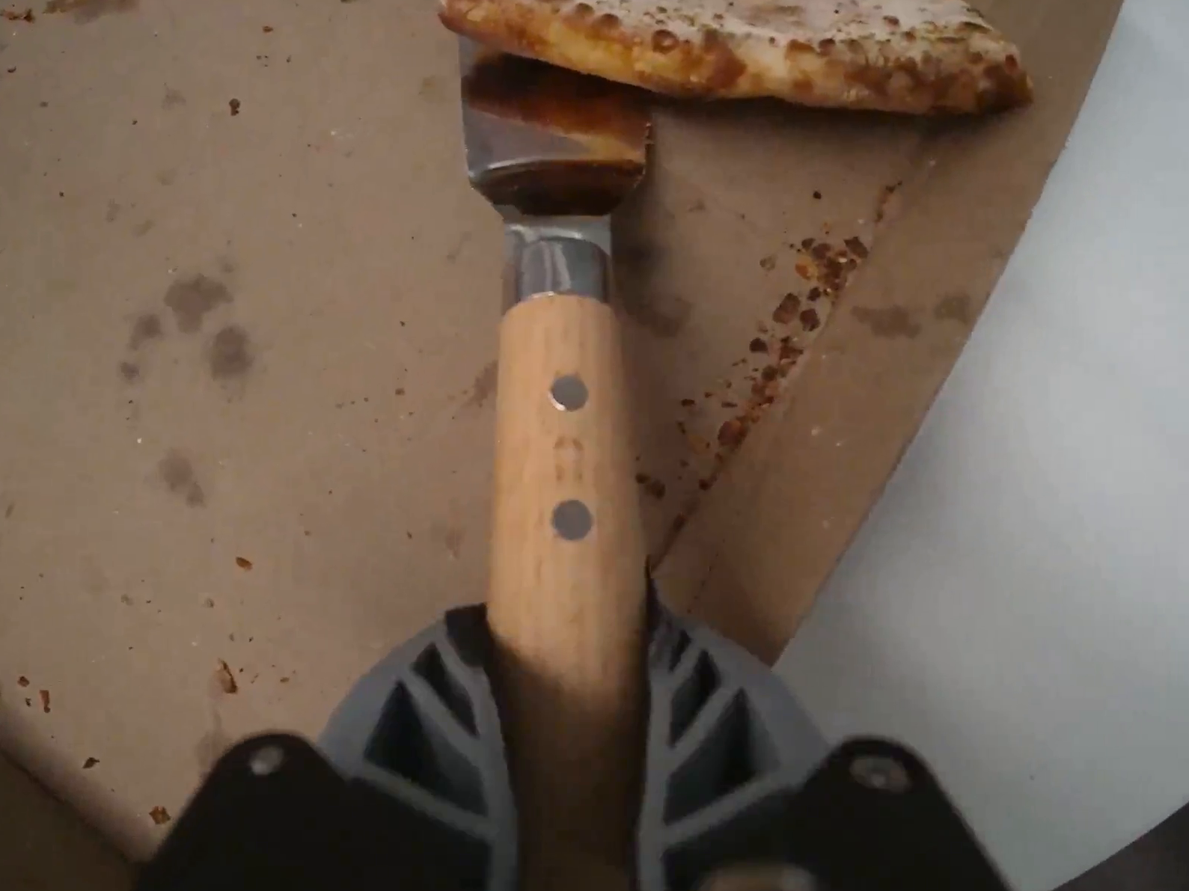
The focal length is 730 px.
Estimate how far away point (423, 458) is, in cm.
16.4
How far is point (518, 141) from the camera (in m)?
0.150
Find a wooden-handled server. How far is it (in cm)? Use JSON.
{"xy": [555, 143], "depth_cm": 14.9}
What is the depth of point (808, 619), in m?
0.158
